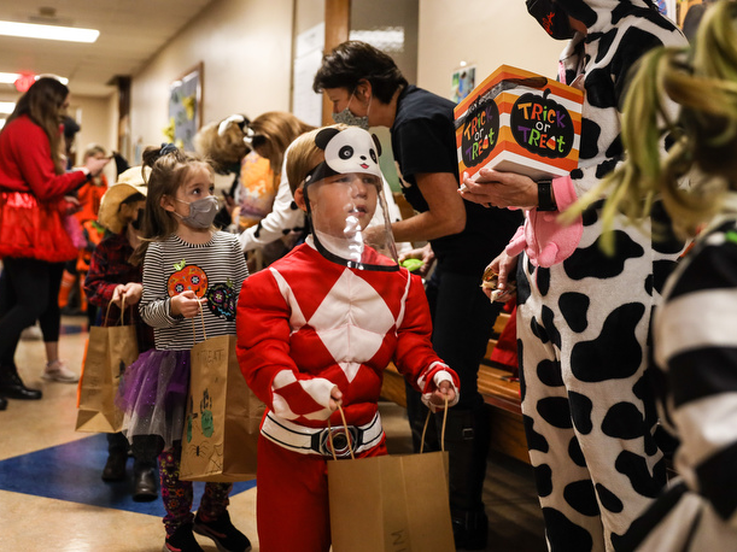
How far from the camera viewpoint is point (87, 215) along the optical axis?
19.3 feet

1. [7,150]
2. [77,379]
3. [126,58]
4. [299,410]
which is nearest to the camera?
[299,410]

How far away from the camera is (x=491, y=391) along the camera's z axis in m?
2.54

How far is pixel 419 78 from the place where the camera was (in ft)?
13.4

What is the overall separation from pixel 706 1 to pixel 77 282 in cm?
665

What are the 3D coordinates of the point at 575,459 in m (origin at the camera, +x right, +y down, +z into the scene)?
(0.41, 0.36, 1.57)

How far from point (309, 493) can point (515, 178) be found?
2.36 ft

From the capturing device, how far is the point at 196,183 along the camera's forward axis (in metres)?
2.35

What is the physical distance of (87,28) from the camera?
30.9 feet

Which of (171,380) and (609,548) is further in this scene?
(171,380)

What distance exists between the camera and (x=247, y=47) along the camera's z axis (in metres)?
7.05

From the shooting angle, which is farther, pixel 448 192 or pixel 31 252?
pixel 31 252

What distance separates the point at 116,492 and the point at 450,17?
261 cm

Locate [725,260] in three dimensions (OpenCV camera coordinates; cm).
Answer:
(35, -1, 78)

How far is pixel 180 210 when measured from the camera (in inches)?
92.2

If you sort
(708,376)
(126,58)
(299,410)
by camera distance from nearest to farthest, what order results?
(708,376) → (299,410) → (126,58)

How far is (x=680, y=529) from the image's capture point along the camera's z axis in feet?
2.77

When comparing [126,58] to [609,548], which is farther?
[126,58]

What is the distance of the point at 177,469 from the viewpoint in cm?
223

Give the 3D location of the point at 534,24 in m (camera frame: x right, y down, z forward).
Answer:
(0.66, -0.99, 3.15)

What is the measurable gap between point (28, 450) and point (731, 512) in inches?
123

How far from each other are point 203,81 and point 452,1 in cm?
517

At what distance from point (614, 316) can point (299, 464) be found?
656 millimetres
